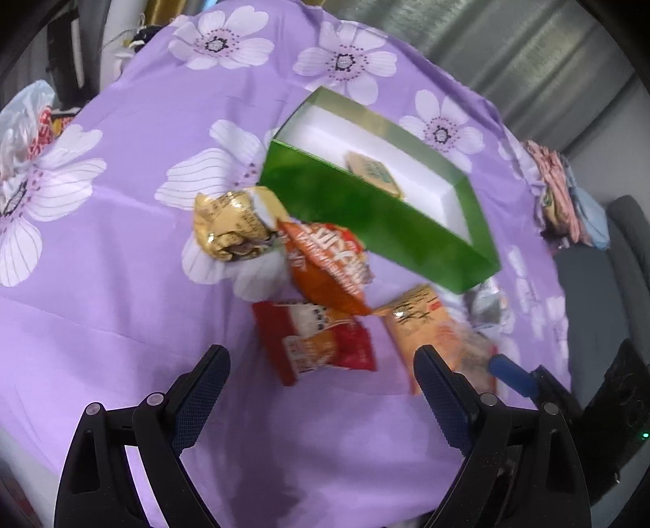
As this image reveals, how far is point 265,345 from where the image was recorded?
0.15 m

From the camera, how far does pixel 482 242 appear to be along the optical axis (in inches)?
10.66

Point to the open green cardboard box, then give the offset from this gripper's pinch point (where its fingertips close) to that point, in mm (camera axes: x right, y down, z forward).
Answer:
[378, 215], offset (48, -88, 78)

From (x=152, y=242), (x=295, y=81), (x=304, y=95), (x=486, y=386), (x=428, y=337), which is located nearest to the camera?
(x=152, y=242)

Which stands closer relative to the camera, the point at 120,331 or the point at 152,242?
the point at 120,331

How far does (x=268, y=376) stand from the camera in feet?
0.50

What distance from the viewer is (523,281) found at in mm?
425

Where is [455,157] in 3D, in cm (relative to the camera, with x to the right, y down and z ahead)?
(34.0, -30.8, 52.3)

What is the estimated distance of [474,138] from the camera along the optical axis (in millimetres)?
491

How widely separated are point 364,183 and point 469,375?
21.3cm

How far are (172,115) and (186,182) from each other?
13.0 cm

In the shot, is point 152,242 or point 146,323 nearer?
point 146,323

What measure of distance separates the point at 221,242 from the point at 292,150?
8.5 centimetres

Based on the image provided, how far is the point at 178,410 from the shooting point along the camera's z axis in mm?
63

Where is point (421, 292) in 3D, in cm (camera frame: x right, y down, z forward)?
(9.0, 1.4, 21.7)

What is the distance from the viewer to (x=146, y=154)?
184 mm

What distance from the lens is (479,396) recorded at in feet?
0.22

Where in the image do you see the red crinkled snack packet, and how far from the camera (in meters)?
(317, 345), 0.162 meters

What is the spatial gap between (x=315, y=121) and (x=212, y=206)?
0.25 meters

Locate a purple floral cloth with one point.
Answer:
(122, 284)
